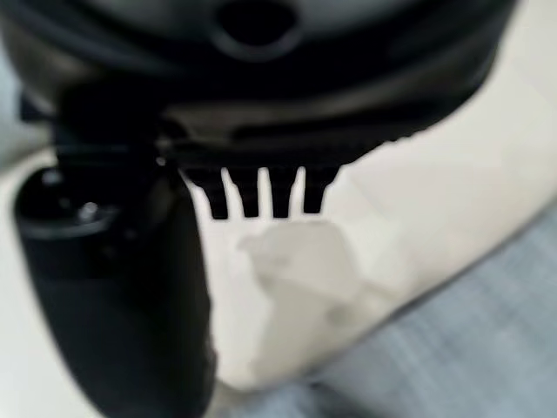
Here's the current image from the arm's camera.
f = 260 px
Along the camera's viewing axis, point (110, 321) is 6 centimeters out.
Measured in 3D, the distance from point (110, 321) to point (178, 394) is 4 centimeters.
The depth of point (154, 397) is 8 centimeters.
